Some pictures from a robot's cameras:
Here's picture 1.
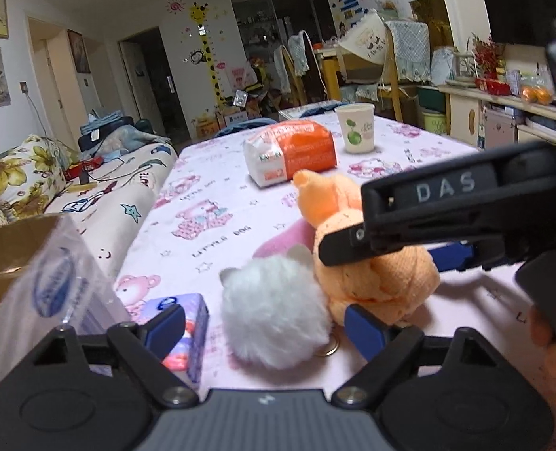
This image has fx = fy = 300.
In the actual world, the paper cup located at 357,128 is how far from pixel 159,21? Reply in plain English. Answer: Straight-line distance, the paper cup located at 357,128 to pixel 159,21: 146.8 inches.
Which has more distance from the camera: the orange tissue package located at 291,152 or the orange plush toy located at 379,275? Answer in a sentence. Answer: For the orange plush toy located at 379,275 versus the orange tissue package located at 291,152, the deeper object is the orange tissue package.
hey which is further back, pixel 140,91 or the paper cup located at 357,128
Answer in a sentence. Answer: As for pixel 140,91 and the paper cup located at 357,128, the farther away is pixel 140,91.
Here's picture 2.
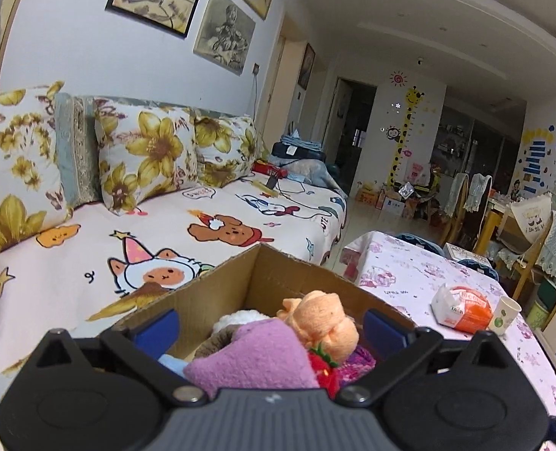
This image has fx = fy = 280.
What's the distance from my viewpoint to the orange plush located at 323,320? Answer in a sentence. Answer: The distance between the lens and the orange plush located at 323,320 is 8.1 inches.
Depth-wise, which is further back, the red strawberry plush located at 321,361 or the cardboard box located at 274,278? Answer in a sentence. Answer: Between the red strawberry plush located at 321,361 and the cardboard box located at 274,278, the more distant from the lens is the cardboard box.
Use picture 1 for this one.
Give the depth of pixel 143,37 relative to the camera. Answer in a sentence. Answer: Pixel 143,37 appears at a camera distance of 123.7 inches.
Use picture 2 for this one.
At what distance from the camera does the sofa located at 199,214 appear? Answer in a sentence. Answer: From where the picture was taken, the sofa located at 199,214 is about 35.3 inches away.
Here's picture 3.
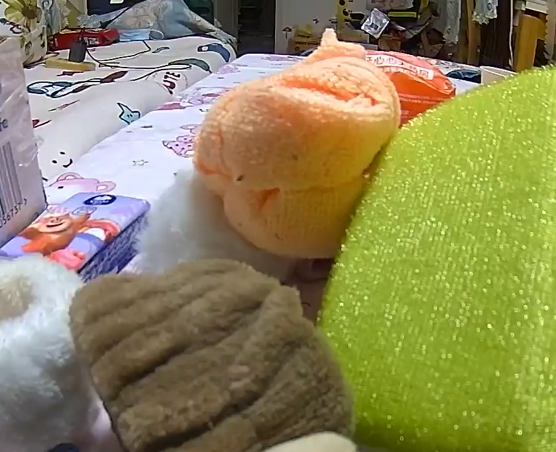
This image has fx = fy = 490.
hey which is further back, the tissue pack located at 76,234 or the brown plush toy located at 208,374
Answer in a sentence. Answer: Between the tissue pack located at 76,234 and the brown plush toy located at 208,374, the object deeper in the scene is the tissue pack.
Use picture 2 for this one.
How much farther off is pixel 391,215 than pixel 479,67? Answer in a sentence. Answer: Measured from the camera, pixel 391,215 sits behind pixel 479,67 by 57.2 inches.
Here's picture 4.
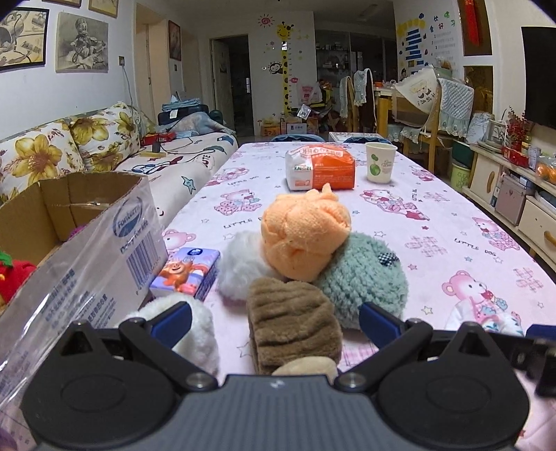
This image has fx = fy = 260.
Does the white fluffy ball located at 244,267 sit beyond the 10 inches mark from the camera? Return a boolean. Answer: false
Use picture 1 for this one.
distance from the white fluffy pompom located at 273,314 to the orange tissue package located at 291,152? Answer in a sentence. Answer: In the real scene, the white fluffy pompom located at 273,314 and the orange tissue package located at 291,152 are separated by 10.7 inches, point to point.
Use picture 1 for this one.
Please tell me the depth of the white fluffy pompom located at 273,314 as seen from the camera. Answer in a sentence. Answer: The white fluffy pompom located at 273,314 sits 5.4 inches from the camera.
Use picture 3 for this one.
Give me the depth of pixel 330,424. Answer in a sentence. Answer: In camera coordinates, pixel 330,424 has a depth of 3.4 inches.
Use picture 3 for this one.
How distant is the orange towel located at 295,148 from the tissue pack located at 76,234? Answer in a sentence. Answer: From the tissue pack located at 76,234 to the orange towel located at 295,148 it is 4.1 inches.
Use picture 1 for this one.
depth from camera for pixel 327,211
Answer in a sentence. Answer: Along the camera's viewing axis, pixel 327,211 is 6.8 inches out.
